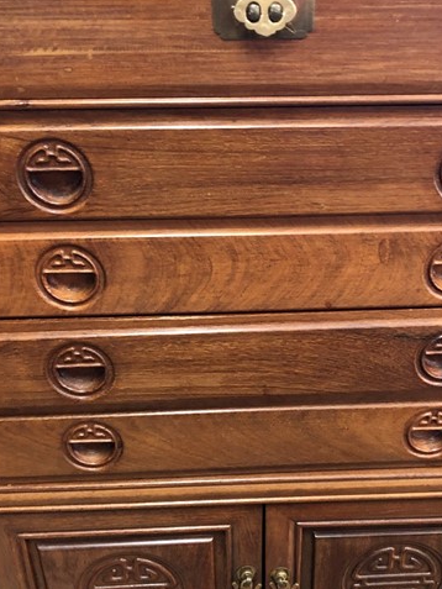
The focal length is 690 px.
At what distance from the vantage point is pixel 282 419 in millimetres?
770

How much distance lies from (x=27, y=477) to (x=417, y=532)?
1.58ft

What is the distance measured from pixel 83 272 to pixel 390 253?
31cm

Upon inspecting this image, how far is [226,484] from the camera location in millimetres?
807

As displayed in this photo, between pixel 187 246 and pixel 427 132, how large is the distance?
0.84 feet

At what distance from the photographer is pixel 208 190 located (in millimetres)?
682

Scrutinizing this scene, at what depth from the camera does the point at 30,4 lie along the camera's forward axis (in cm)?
62

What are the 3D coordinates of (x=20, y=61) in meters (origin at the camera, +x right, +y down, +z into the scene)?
(-0.18, -0.20, 0.64)

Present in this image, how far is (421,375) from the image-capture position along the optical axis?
75 cm

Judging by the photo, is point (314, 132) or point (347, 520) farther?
point (347, 520)

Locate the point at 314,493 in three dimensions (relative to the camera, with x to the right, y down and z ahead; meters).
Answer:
(0.11, 0.24, 0.81)

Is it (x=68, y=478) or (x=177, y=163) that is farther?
(x=68, y=478)

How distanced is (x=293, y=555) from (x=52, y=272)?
464 mm

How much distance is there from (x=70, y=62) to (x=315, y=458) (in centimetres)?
49

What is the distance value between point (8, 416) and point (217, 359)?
0.80ft

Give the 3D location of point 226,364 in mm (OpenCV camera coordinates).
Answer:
(6, 76, 741)

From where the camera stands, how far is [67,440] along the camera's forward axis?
0.78 meters

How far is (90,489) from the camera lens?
0.81 meters

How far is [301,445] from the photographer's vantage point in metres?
0.79

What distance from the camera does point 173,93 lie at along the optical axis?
2.15 feet
